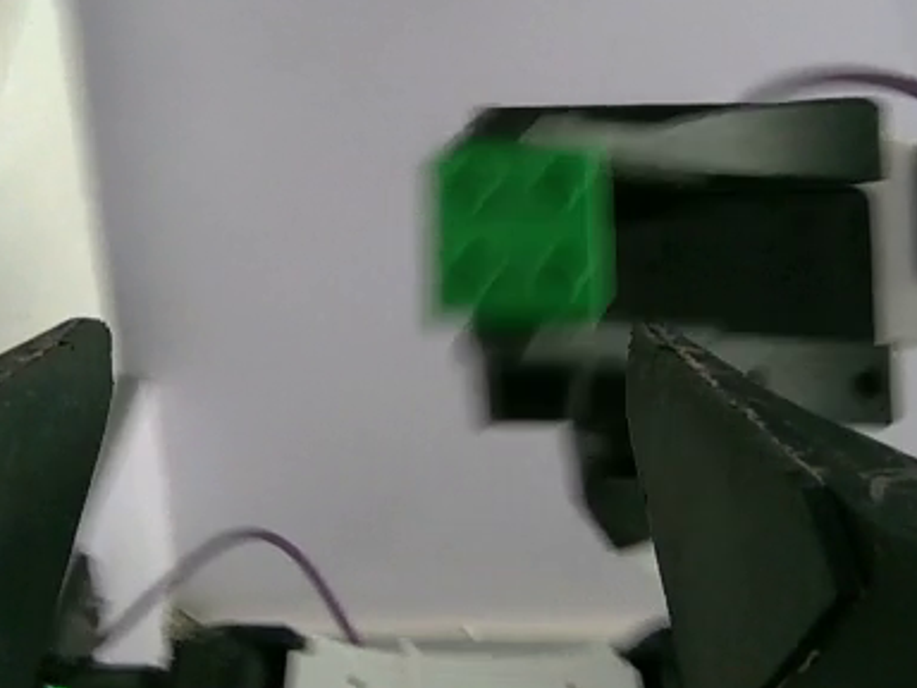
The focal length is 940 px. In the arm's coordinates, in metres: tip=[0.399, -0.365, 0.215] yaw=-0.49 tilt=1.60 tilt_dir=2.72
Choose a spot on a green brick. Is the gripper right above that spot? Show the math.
Green brick: pixel (524, 213)
Going straight down, the gripper lands: left of the image
Error right in the image ≈ -0.027 m (as if seen from straight overhead; perspective puts the point's pixel right of the landing spot)
Error up in the image ≈ 0.000 m
Image right, in the arm's axes = (cos(yaw), sin(yaw)) = (cos(-0.49), sin(-0.49)) = (0.882, -0.471)
Image up, in the arm's axes = (-sin(yaw), cos(yaw)) = (0.471, 0.882)
Move = error right × image right + error up × image up = -0.027 × (0.882, -0.471) + 0.000 × (0.471, 0.882) = (-0.024, 0.013) m
New position = tip + move = (0.399, -0.365) + (-0.024, 0.013) = (0.375, -0.352) m
Length of the move = √((-0.024)² + 0.013²) = 0.027 m
Lined up (within 0.02 m)? 0.027 ≥ 0.02, so no
